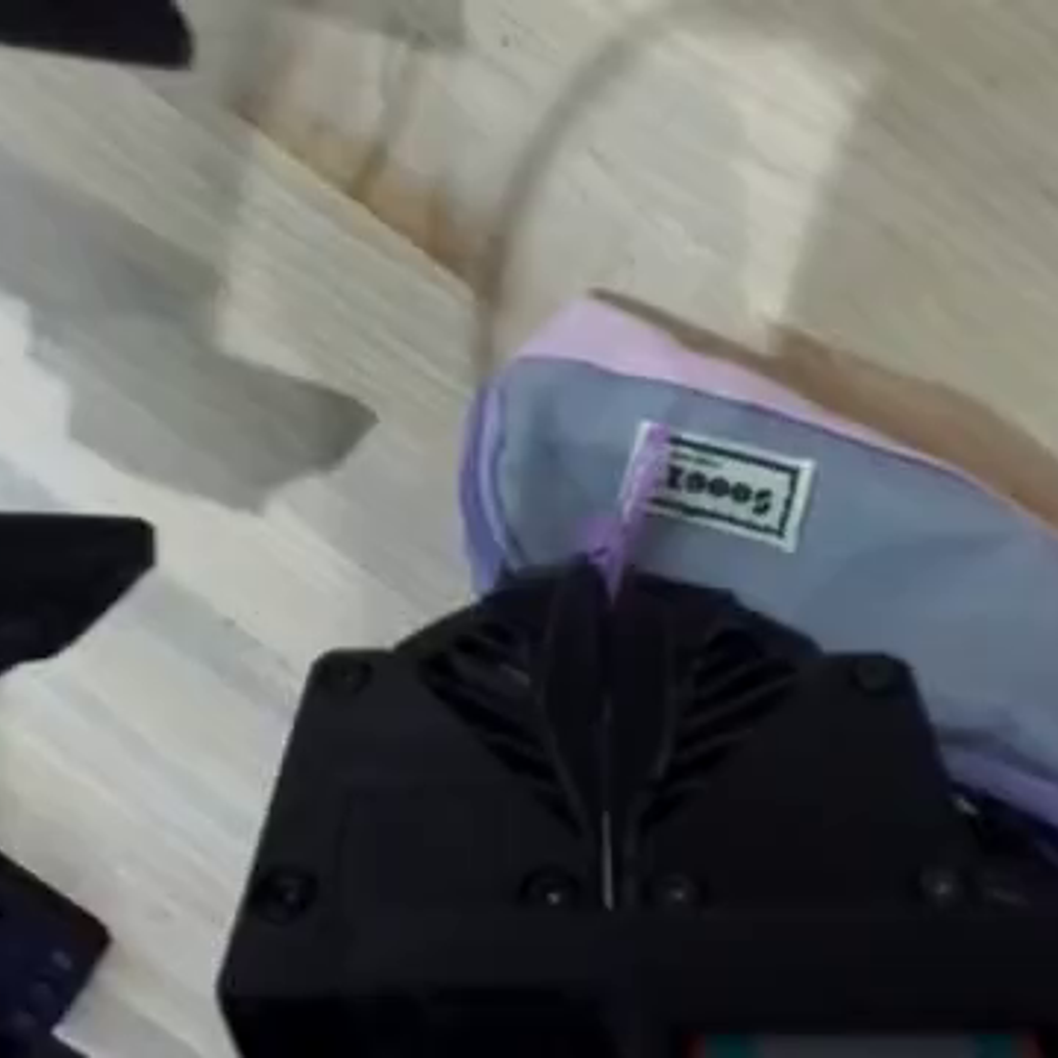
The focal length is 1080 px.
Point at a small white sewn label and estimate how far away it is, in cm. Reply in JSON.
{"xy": [736, 486], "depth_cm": 23.1}
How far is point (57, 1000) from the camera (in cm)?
40.9
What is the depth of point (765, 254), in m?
0.266
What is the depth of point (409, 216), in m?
0.281
